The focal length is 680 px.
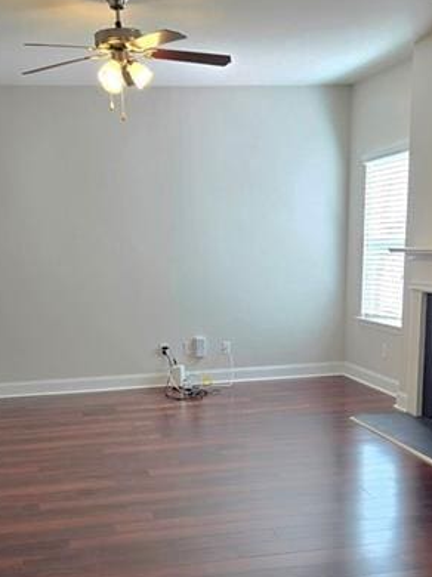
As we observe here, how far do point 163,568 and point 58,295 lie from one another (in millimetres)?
3852

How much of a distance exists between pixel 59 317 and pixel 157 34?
3.17 meters

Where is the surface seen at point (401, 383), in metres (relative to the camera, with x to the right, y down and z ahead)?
(1.47, 0.77, 5.41)

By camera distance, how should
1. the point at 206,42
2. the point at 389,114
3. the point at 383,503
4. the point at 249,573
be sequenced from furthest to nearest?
1. the point at 389,114
2. the point at 206,42
3. the point at 383,503
4. the point at 249,573

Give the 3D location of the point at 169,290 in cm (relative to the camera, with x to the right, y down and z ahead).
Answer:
(-44, 4, 644)

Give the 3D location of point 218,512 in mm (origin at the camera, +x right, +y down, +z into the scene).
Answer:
(14, 1145, 3340)

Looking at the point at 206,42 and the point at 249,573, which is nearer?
the point at 249,573

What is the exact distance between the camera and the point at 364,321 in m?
6.46

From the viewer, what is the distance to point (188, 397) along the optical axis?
5937mm

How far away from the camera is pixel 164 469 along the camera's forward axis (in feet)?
13.2

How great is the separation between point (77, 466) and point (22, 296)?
8.08ft

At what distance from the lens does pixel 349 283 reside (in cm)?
679

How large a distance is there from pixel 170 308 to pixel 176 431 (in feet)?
5.91

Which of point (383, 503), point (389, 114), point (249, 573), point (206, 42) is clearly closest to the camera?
point (249, 573)

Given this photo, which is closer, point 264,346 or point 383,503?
point 383,503

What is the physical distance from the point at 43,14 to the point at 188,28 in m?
0.94

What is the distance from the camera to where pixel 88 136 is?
6.21m

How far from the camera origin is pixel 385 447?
4.39 meters

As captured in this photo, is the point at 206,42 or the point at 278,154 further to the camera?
the point at 278,154

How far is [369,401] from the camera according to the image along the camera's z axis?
5.66 metres

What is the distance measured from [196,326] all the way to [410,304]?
2.09 metres

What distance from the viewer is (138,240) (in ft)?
20.8

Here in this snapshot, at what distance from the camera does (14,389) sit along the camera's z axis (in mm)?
6113
